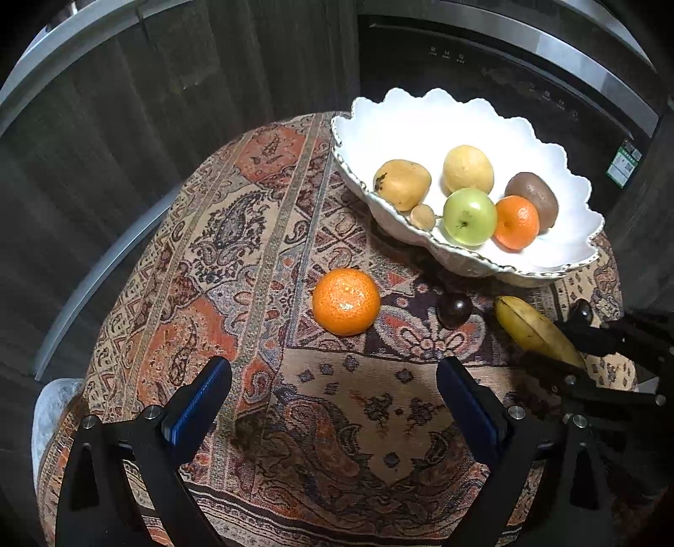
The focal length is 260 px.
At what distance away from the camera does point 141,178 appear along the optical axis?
30.6cm

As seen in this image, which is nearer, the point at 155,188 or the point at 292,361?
the point at 292,361

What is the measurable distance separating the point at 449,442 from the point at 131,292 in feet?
1.040

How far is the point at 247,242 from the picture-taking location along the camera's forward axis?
228 mm

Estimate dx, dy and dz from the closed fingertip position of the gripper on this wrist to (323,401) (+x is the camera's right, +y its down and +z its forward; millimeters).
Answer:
(-6, 42, 29)

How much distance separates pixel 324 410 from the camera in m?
0.157

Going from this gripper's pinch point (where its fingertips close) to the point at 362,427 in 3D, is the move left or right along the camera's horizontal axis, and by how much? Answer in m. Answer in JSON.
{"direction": "right", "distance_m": 0.019}

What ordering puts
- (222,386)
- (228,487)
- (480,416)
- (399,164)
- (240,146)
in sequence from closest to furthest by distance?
1. (480,416)
2. (222,386)
3. (228,487)
4. (399,164)
5. (240,146)

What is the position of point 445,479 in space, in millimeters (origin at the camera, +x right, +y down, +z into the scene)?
(74, 128, 124)

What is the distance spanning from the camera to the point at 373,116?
243mm

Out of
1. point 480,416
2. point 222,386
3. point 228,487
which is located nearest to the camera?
point 480,416

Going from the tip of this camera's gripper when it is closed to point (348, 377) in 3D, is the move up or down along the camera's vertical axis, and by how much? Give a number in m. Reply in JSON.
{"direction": "down", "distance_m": 0.026}

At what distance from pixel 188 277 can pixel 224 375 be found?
15.0 centimetres

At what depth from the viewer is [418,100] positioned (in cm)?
25.3

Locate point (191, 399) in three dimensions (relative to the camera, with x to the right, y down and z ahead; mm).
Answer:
(-50, 40, 75)

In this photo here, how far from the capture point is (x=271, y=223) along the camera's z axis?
0.238 metres

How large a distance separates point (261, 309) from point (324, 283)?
0.060 meters

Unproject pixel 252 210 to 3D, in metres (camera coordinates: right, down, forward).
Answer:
(-0.082, -0.078, 0.248)

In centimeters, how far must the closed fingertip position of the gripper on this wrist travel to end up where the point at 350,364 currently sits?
4.6

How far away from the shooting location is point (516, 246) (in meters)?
0.183

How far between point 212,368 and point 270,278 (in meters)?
0.120

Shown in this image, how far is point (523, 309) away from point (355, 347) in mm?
121

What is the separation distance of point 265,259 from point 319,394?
120 mm

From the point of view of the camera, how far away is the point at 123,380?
0.548 feet

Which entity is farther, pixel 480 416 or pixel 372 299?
pixel 372 299

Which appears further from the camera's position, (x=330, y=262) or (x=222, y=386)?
(x=330, y=262)

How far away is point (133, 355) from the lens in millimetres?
179
